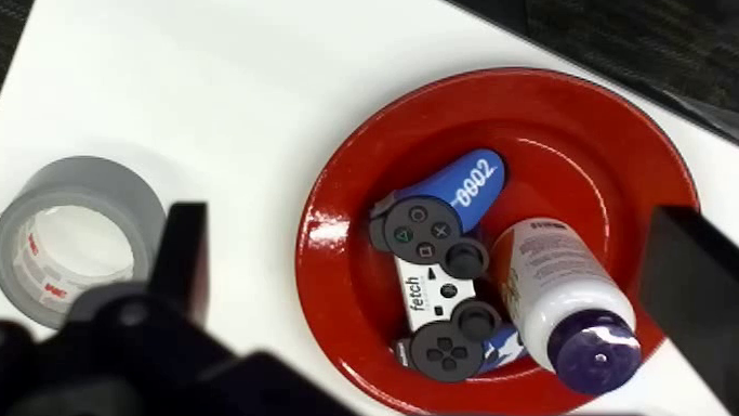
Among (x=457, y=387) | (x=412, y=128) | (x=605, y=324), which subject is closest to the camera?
(x=605, y=324)

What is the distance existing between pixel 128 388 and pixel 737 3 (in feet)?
4.696

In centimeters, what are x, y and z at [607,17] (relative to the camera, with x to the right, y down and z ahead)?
(38.5, -31.1, 132.4)

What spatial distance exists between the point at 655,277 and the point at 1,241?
1.364ft

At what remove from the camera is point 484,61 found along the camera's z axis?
50.3 centimetres

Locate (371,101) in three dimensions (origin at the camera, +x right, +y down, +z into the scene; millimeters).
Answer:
(1, -68, 505)

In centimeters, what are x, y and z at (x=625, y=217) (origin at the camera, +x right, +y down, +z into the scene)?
(16.9, 0.5, 55.2)

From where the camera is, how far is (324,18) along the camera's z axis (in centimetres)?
48.1

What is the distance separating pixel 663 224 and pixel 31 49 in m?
0.421

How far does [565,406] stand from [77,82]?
0.407 metres

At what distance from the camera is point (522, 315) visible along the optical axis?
19.11 inches

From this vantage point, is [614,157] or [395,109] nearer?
[395,109]

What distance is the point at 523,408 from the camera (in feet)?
1.960

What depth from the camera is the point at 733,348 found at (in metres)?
0.139

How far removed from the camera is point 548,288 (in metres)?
0.481

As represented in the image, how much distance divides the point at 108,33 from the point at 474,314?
0.953 ft

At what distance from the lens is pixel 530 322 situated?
0.477 metres

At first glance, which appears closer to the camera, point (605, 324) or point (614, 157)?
point (605, 324)

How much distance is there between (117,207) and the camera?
46.7cm

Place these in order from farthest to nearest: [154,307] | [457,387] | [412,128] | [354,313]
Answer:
[457,387] → [354,313] → [412,128] → [154,307]

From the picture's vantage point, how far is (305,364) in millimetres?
577

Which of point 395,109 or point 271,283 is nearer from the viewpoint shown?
point 395,109

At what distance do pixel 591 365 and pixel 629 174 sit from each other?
0.138m
